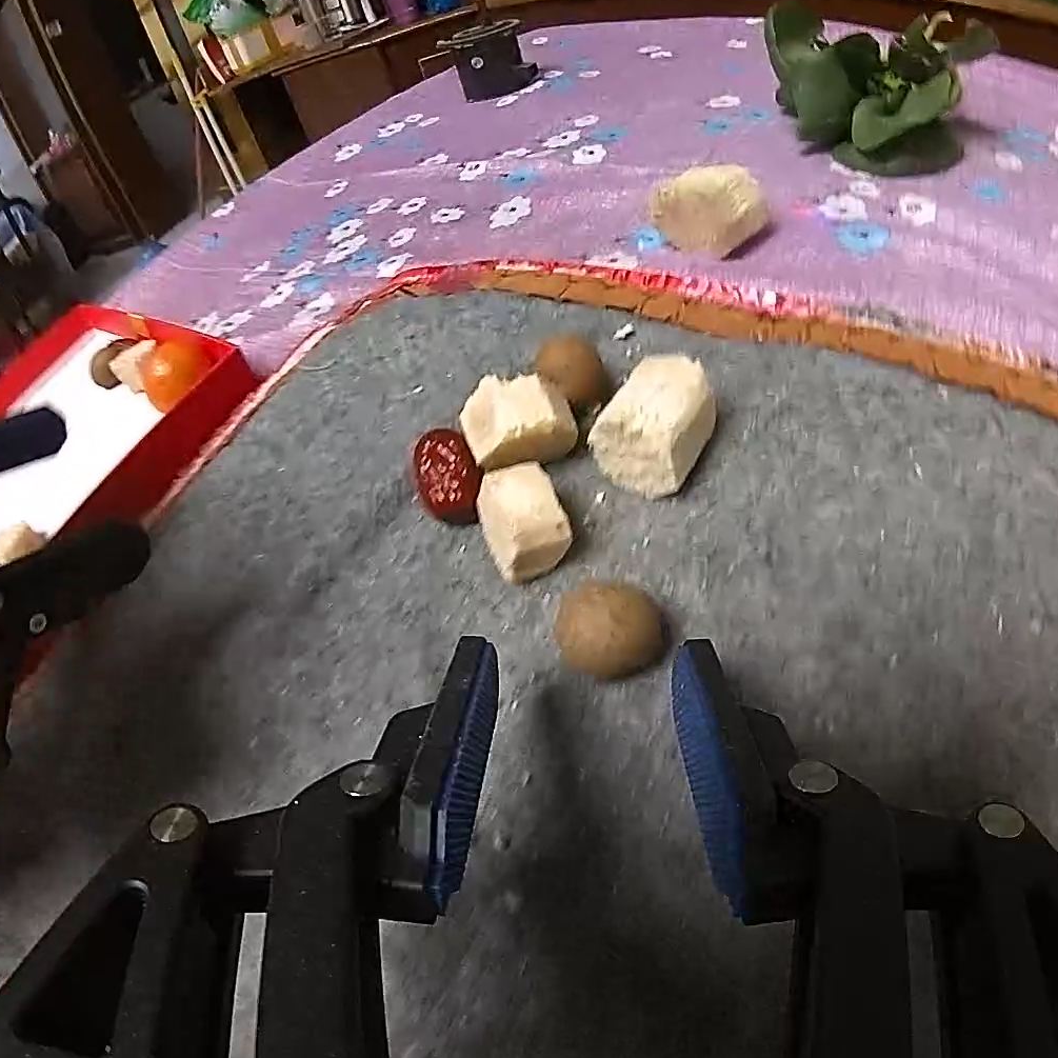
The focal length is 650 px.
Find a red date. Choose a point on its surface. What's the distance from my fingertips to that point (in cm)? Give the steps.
Where the fingertips would meet: at (582, 669), depth ≈ 12.9 cm
Red date: at (445, 471), depth ≈ 17.4 cm
Forward = object depth - fingertip depth = 17.4 - 12.9 = 4.5 cm
Right of the fingertips ≈ -3.7 cm
Down from the fingertips ≈ -4.2 cm
Distance = sqrt(forward^2 + right^2 + down^2) = sqrt(4.5^2 + (-3.7)^2 + (-4.2)^2) = 7.2 cm
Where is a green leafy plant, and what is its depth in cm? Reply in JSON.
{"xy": [873, 104], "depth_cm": 26.6}
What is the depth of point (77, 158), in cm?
261.9
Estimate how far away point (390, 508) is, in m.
0.187
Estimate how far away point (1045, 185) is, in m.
0.247
